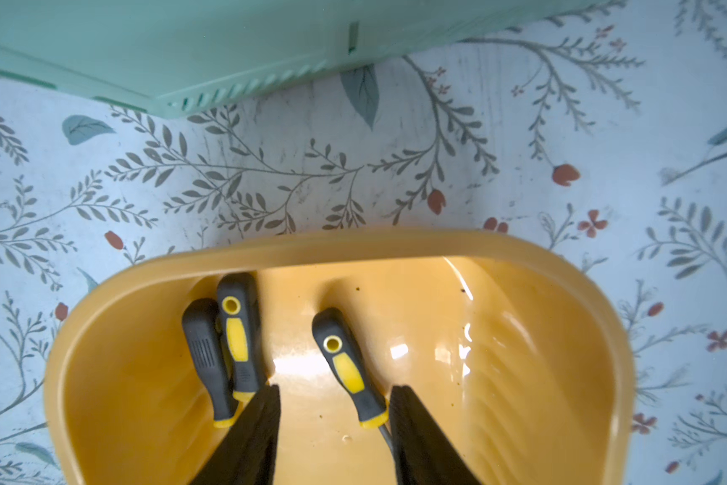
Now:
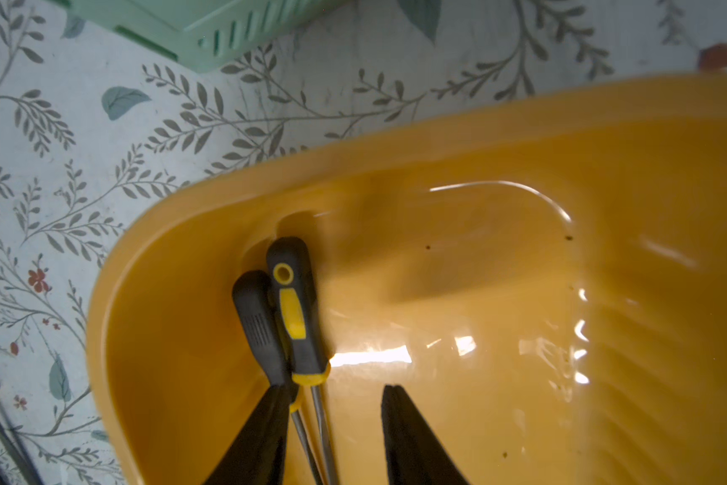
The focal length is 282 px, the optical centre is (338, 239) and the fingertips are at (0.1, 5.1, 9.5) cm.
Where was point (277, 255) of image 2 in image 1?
[227, 289]
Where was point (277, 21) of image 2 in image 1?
[242, 93]
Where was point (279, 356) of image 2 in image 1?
[222, 376]
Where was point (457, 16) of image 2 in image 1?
[390, 111]
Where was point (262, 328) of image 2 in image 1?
[208, 352]
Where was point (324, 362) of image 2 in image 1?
[263, 381]
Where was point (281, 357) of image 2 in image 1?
[224, 377]
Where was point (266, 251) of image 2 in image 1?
[216, 283]
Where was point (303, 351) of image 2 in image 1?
[245, 371]
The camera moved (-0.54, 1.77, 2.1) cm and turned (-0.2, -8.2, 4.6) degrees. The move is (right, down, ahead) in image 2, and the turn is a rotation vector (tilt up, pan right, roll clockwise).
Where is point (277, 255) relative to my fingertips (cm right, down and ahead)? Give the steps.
Same point in image 1: (227, 289)
Lens distortion: small, but non-square pixels can throw off triangulation
Depth by eye ≈ 10.9 cm
Right of the camera = (x - centre x) × depth / focal length = (277 - 338) × 10.9 / 282 = -2.4 cm
Down from the camera = (y - centre y) × depth / focal length = (255 - 239) × 10.9 / 282 = 0.6 cm
Offset = (right, down, depth) - fingertips = (-2.4, 0.6, 10.9) - (0.1, 5.1, 9.5) = (-2.5, -4.5, 1.4) cm
Would closing now pinch that exact spot? no
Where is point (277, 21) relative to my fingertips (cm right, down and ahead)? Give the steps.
Same point in image 1: (242, 93)
Lens distortion: small
Without the rotation = (242, 93) rotated by (0.2, 8.2, -4.6) degrees = (274, 104)
Disparity in y = 104 - 21 = 83 px
Pixels from centre = 104 - 239 = -135 px
Depth = (focal length × move down - pixels from centre × move ahead) / disparity = (282 × 1.77 - (-135) × 2.1) / 83 = (499.14 - (-283.5)) / 83 = 782.64 / 83 = 9.4 cm
Right of the camera ≈ -2.0 cm
Down from the camera ≈ -6.8 cm
Offset = (right, down, depth) - fingertips = (-2.0, -6.8, 9.4) - (0.1, 5.1, 9.5) = (-2.1, -11.9, -0.1) cm
Would closing now pinch that exact spot? no
